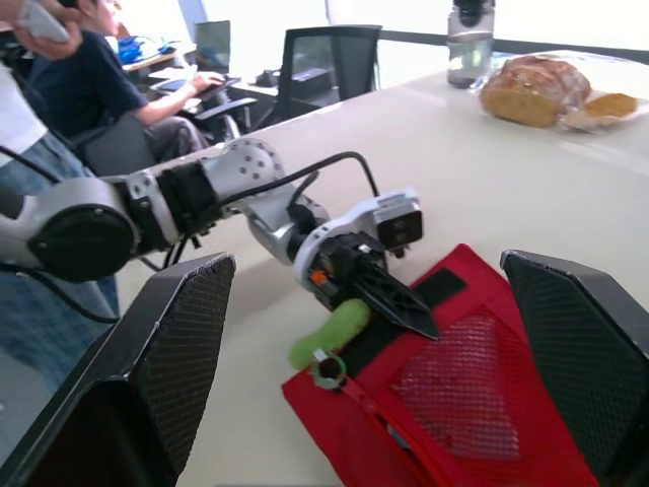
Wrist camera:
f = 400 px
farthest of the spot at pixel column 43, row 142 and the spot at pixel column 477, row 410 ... The spot at pixel column 43, row 142
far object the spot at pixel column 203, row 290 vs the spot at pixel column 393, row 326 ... The spot at pixel column 393, row 326
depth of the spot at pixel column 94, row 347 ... 6.1 cm
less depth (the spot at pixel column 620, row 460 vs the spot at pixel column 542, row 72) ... The spot at pixel column 620, row 460
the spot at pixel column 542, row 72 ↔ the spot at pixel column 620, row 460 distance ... 59.1 cm
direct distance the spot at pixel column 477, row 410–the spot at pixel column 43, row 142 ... 84.1 cm
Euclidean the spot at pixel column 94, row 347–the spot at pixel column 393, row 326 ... 23.2 cm
